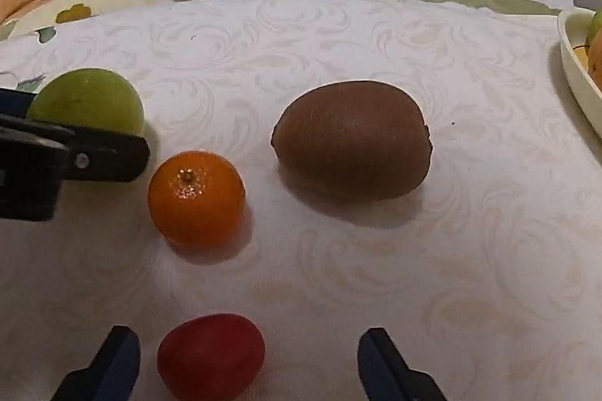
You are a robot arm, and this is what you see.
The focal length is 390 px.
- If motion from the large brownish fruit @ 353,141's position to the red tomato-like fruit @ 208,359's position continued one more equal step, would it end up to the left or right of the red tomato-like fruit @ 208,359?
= left
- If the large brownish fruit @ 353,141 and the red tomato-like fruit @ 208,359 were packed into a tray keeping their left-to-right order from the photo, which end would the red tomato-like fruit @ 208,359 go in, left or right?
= left
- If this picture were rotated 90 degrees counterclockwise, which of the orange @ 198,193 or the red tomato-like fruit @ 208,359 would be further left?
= the orange
